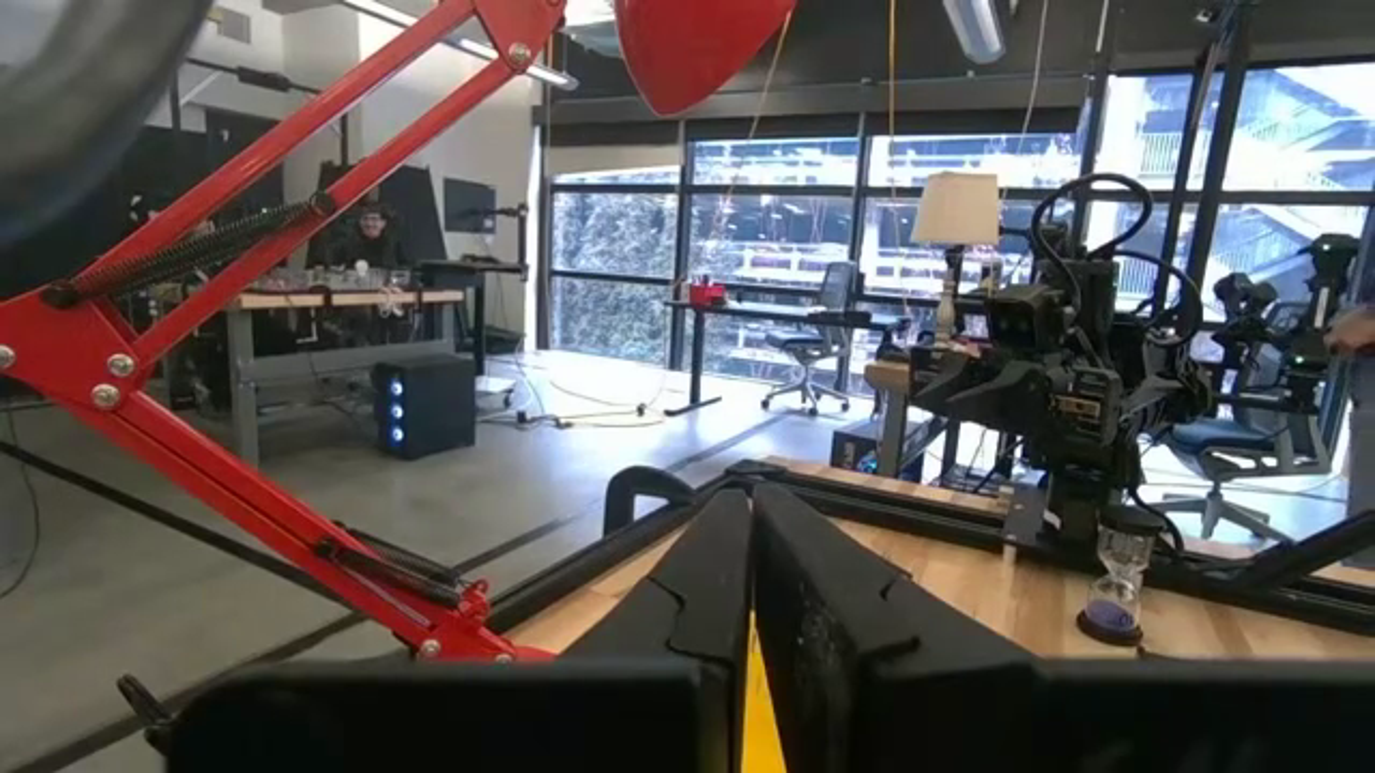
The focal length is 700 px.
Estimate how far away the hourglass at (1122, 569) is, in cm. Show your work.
Real size ≈ 10.6 cm
Edges: (1106, 640), (1137, 511)
Apparent size = sqrt((1137 - 1106)^2 + (640 - 511)^2) = 133 px
Depth = focal length * real size / apparent size = 700 * 10.6 / 133 = 55.8 cm
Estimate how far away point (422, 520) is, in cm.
286.5
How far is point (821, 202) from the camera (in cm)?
455.6
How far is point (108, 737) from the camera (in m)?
1.548
